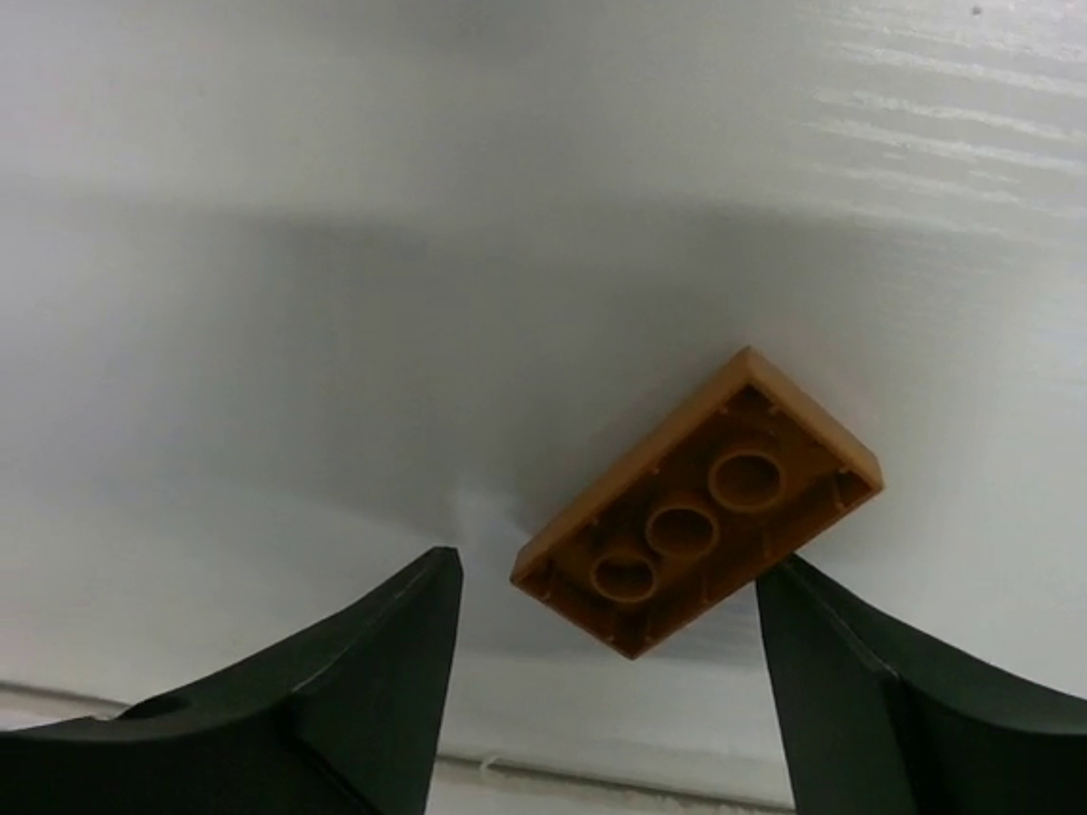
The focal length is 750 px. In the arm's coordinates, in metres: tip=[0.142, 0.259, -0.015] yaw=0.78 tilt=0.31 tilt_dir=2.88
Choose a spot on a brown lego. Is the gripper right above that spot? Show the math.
Brown lego: at (749, 472)
Where the gripper would land: (607, 562)
Gap right in the picture ≈ 0.026 m
Gap up in the picture ≈ 0.026 m
Picture right, in the arm's axes = (cos(yaw), sin(yaw)) = (cos(0.78), sin(0.78)) = (0.711, 0.703)
Picture up, in the arm's axes = (-sin(yaw), cos(yaw)) = (-0.703, 0.711)
Move = gap right * picture right + gap up * picture up = 0.026 * (0.711, 0.703) + 0.026 * (-0.703, 0.711) = (0.000, 0.037) m
Target = tip + move = (0.142, 0.259) + (0.000, 0.037) = (0.142, 0.296) m
Length of the move = sqrt(0.000^2 + 0.037^2) = 0.037 m
Lined up (within 0.02 m)? 0.037 >= 0.02, so no
